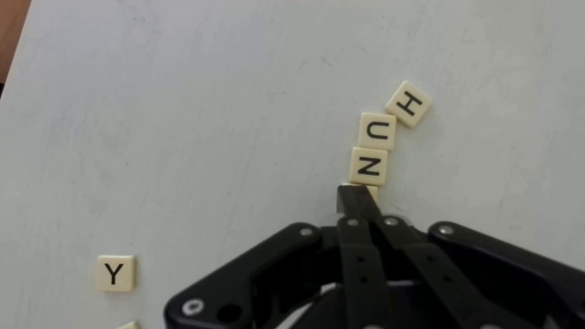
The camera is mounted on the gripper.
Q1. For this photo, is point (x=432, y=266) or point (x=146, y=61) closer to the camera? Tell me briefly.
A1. Weighing point (x=432, y=266) against point (x=146, y=61) for camera distance, the nearer is point (x=432, y=266).

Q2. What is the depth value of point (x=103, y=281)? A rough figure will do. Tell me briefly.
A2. From the lens, point (x=103, y=281) is about 18 centimetres away.

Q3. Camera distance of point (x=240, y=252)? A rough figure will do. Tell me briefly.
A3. Measured from the camera, point (x=240, y=252) is 18 centimetres away.

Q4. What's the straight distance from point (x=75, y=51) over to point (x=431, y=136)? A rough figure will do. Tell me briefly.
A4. The vector from point (x=75, y=51) to point (x=431, y=136) has a length of 20 centimetres.

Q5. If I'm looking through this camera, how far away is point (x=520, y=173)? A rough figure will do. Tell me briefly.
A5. From the viewpoint of this photo, point (x=520, y=173) is 18 centimetres away.

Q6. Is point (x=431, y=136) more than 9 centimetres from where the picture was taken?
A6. Yes

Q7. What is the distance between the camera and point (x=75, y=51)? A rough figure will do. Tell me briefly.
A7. Point (x=75, y=51) has a depth from the camera of 18 centimetres.

